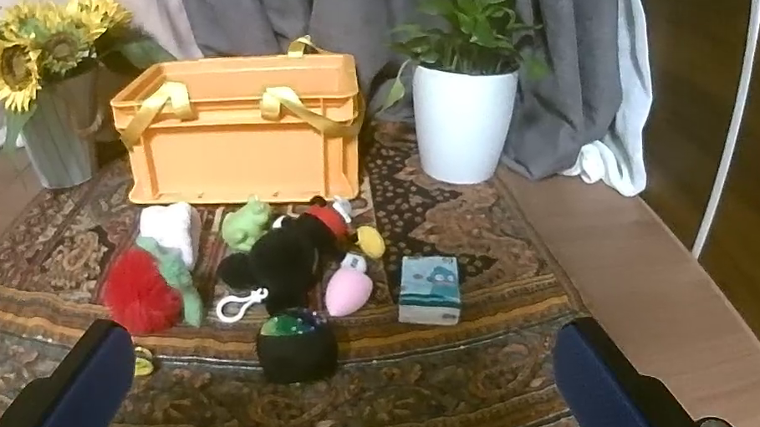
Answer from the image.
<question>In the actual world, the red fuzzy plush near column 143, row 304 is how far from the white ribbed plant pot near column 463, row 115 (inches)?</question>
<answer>16.7</answer>
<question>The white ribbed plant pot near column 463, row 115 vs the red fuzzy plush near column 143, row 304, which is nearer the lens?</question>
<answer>red fuzzy plush</answer>
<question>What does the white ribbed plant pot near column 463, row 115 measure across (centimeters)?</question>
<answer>12.0</answer>
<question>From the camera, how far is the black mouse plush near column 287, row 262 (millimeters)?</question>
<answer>465</answer>
